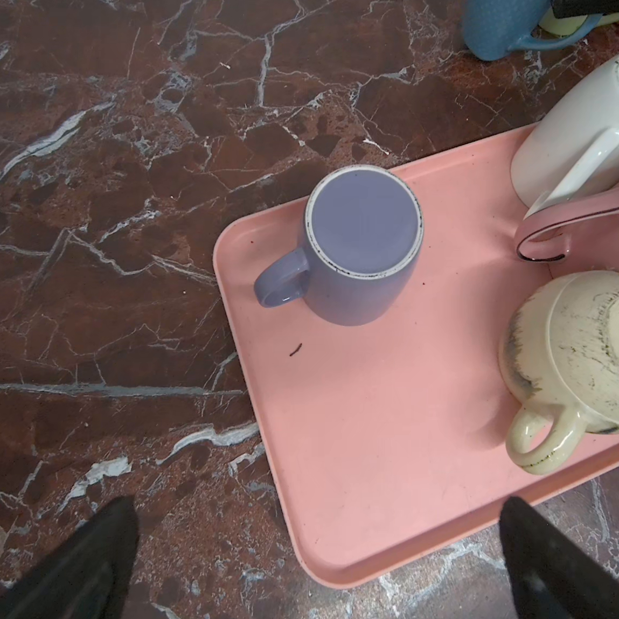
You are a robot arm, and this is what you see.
Which way should the wrist shift in the image, right or left, to go from hovering above the blue mug at <502, 16> to hovering above the white mug at <610, 124>?
right

Always grabbing the rightmost remaining item in view, which of the purple mug at <348, 268> or the blue mug at <502, 16> gets picked second?
the purple mug

If grasping right here misses the white mug at <610, 124>, should the retry be further to the right or left in the camera view?
right

With y growing downward, would a filter keeping objects whose y is smaller than the y of the blue mug at <502, 16> keep the purple mug at <348, 268>?
no

If someone viewed this photo upside down, would the white mug at <610, 124> look higher than the purple mug at <348, 268> to them?
no

If a robot that mixes up left and right were told to grab the one on the right in this view, which of the cream mug at <599, 340> or the purple mug at <348, 268> would it grab?
the purple mug

